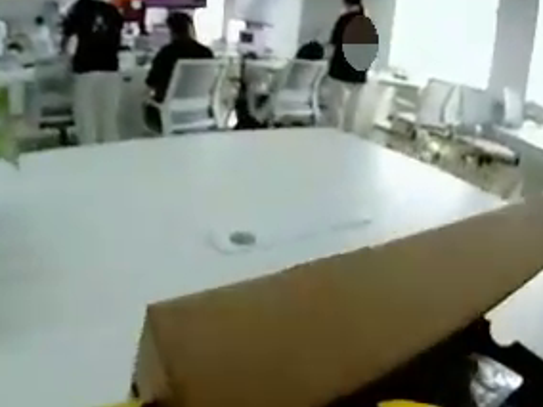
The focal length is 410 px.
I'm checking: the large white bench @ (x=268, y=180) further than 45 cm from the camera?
yes
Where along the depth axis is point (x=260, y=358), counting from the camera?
9.3 cm
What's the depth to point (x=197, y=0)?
323.5 cm
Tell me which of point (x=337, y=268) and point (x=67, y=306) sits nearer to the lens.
point (x=337, y=268)
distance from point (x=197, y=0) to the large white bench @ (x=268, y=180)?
304.2 cm
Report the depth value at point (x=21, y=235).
52.9 cm
